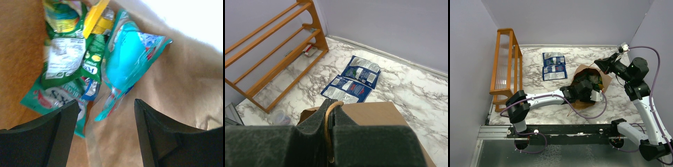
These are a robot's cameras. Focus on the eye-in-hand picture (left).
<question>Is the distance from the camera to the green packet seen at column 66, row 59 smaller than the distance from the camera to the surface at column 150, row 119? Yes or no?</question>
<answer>no</answer>
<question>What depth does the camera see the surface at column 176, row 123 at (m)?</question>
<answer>The surface at column 176, row 123 sits about 0.082 m away.</answer>
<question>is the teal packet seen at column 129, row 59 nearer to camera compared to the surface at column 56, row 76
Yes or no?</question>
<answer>yes</answer>
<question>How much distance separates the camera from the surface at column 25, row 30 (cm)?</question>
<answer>I'd estimate 20.6 cm.</answer>
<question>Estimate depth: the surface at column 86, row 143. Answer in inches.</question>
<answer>Depth: 10.5 in.</answer>
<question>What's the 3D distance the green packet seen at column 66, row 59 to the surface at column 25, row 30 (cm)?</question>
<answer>Around 7.2 cm.</answer>
